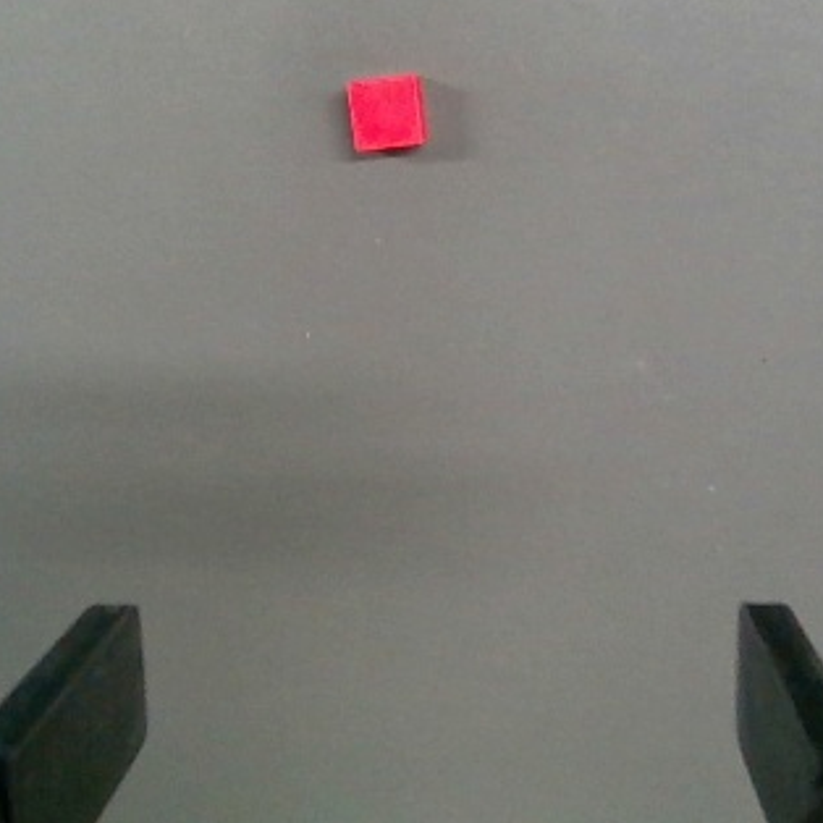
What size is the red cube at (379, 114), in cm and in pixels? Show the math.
Physical size ≈ 4.1 cm
Endpoints: (348, 119), (424, 109)
Size in the image = √((424 - 348)² + (119 - 109)²) = 77 px
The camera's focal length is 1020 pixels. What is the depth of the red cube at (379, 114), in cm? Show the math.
Depth = focal length · physical size / size in the image = 1020 · 4.1 / 77 = 54.3 cm
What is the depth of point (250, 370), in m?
0.58
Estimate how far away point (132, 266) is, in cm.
57.2
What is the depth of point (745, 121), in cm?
55.8
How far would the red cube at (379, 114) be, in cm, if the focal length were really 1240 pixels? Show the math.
Depth = focal length · physical size / size in the image = 1240 · 4.1 / 77 = 66.0 cm
